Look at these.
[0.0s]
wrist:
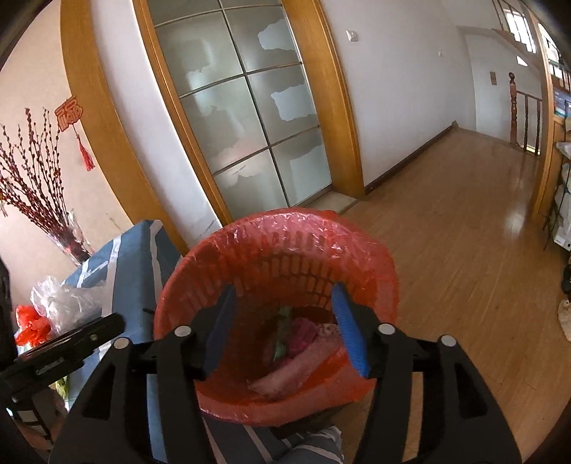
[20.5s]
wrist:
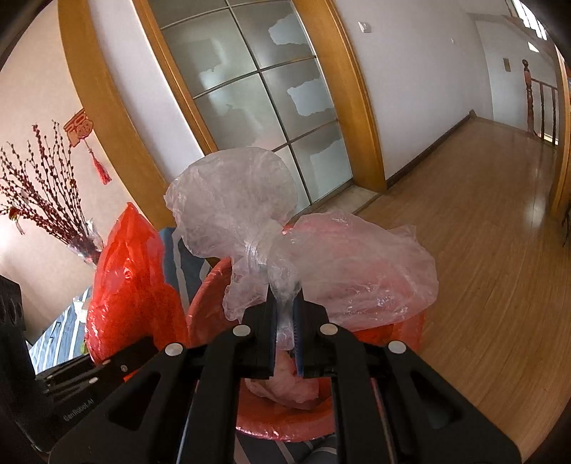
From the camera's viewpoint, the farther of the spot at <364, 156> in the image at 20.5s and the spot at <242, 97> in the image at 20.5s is the spot at <364, 156> in the image at 20.5s.
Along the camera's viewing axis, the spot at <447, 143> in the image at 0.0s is two thousand thirty-eight millimetres out.
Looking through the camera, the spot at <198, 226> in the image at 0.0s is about nine hundred eighty-seven millimetres away.
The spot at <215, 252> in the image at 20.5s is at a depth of one hundred twenty-five millimetres.
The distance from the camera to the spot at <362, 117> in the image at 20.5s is one thousand one hundred ninety-one millimetres.
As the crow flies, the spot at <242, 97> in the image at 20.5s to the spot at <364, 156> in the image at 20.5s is nine hundred one millimetres.
